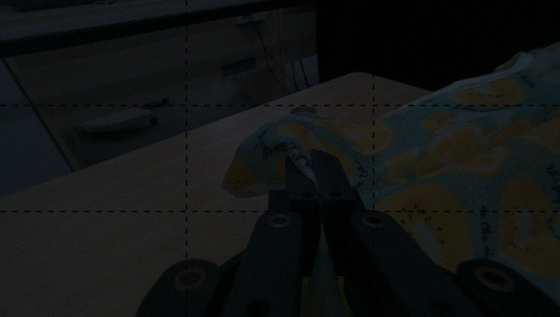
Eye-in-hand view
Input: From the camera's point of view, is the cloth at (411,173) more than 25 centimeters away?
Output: no
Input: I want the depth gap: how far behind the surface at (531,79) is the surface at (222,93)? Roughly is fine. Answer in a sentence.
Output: With the surface at (531,79) set to zero depth, the surface at (222,93) sits at 203 centimeters.
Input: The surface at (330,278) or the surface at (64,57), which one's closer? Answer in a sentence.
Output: Between the surface at (64,57) and the surface at (330,278), the one more in the foreground is the surface at (330,278).
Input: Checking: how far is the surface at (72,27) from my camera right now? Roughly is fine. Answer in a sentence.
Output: The camera sees the surface at (72,27) at a depth of 94 centimeters.
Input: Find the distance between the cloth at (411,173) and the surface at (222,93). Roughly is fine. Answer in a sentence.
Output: The cloth at (411,173) and the surface at (222,93) sit about 221 centimeters from each other.
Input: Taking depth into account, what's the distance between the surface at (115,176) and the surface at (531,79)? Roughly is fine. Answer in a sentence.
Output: Measured point to point, the surface at (115,176) and the surface at (531,79) are 48 centimeters apart.
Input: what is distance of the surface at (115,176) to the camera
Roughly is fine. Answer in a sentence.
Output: From where the picture was taken, the surface at (115,176) is about 42 centimeters away.
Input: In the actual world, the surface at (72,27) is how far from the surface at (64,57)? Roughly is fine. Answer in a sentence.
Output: The segment joining the surface at (72,27) and the surface at (64,57) has a length of 25 centimeters.
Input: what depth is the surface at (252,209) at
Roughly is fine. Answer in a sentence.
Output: From the viewpoint of this photo, the surface at (252,209) is 34 centimeters away.
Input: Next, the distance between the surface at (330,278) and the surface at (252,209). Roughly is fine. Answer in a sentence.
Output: The segment joining the surface at (330,278) and the surface at (252,209) has a length of 27 centimeters.
